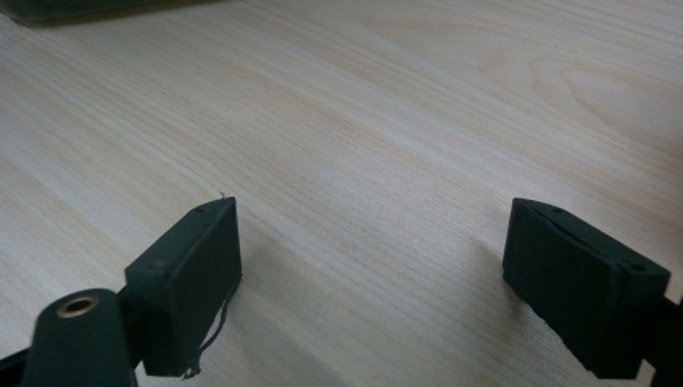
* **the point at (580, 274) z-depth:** 66 millimetres.
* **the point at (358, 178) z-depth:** 119 millimetres.
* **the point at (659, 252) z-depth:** 105 millimetres.
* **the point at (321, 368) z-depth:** 91 millimetres.
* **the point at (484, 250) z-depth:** 106 millimetres.
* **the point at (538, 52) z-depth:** 149 millimetres.
